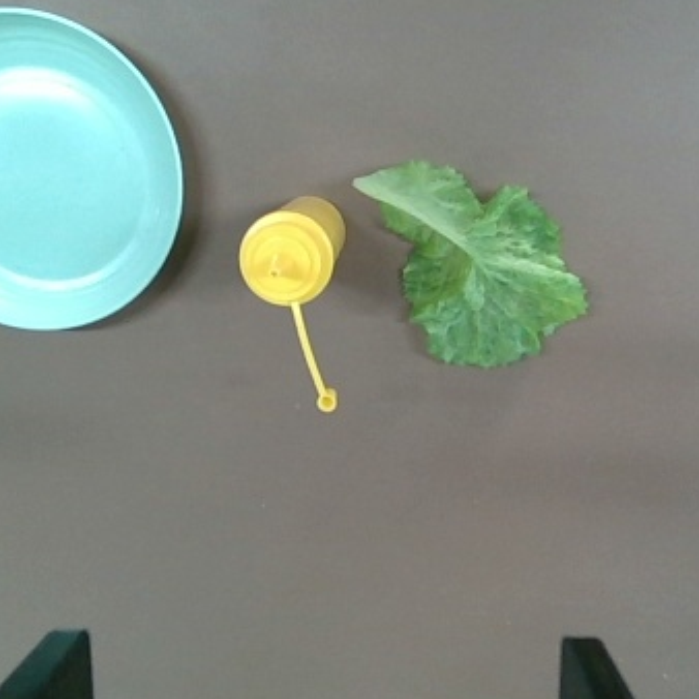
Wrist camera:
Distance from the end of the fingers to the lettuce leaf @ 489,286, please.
39.0 cm

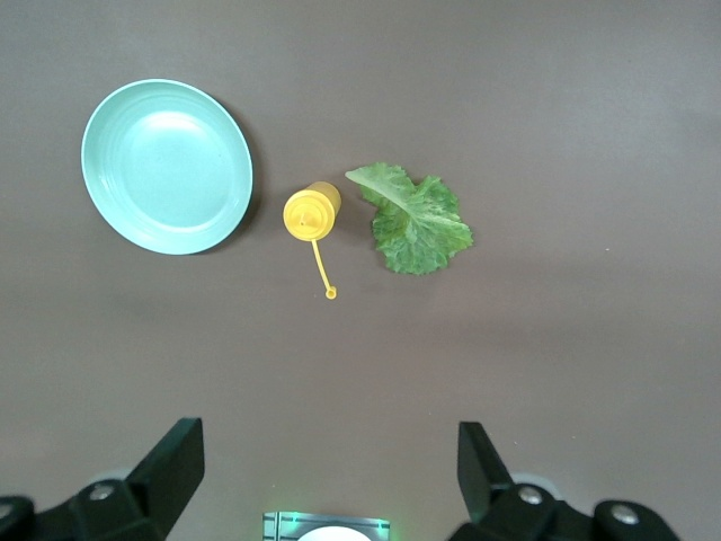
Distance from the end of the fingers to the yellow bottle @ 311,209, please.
25.7 cm

